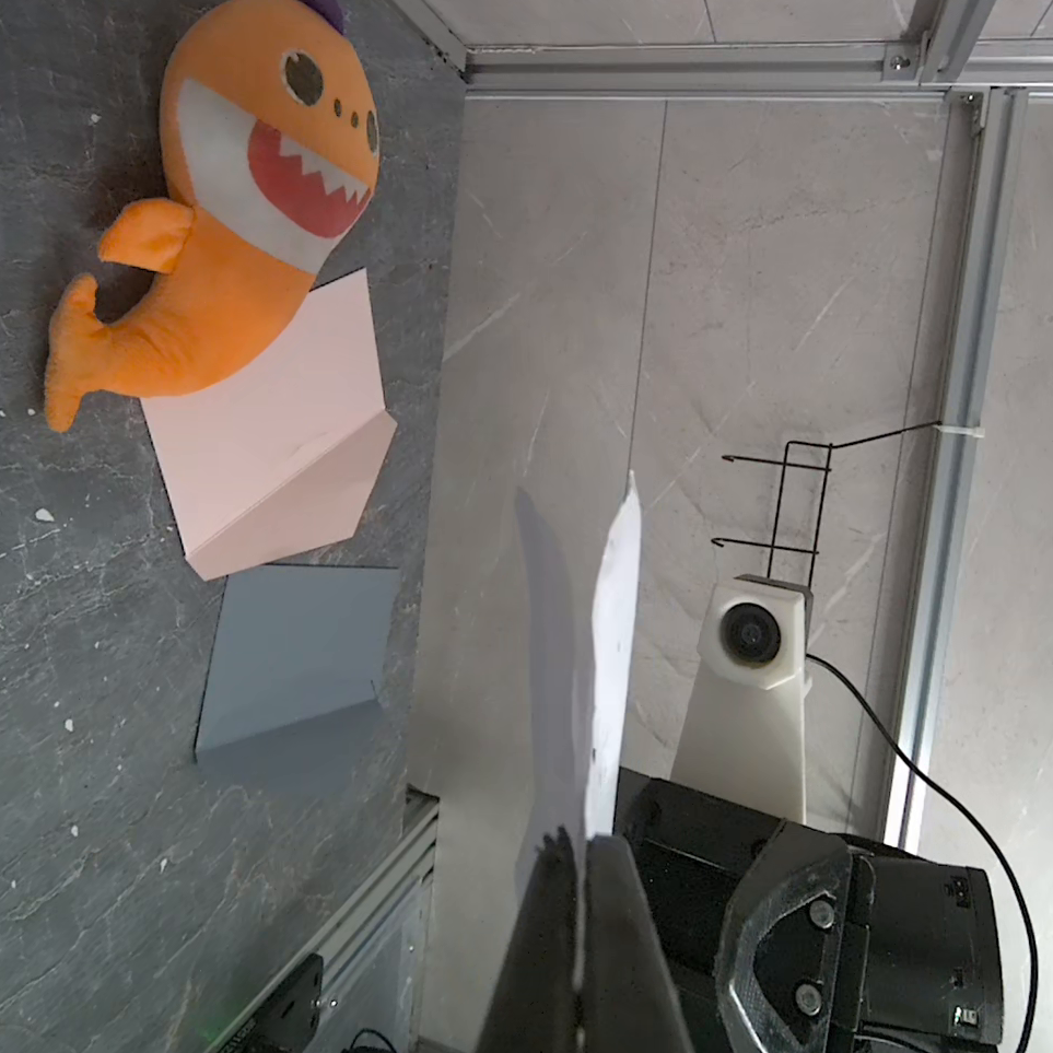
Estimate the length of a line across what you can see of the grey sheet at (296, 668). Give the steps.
Physical size ≈ 16.2 cm
Edges: (282, 793), (309, 565)
Apparent size = √((309 - 282)² + (793 - 565)²) = 230 px
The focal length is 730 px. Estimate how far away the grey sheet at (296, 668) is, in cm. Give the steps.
Distance = focal length × physical size / apparent size = 730 × 16.2 / 230 = 51.4 cm
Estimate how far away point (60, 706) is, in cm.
36.8
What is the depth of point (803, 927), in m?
0.21
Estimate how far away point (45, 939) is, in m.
0.38
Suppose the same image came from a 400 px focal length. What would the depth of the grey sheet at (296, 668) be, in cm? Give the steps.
Distance = focal length × physical size / apparent size = 400 × 16.2 / 230 = 28.2 cm
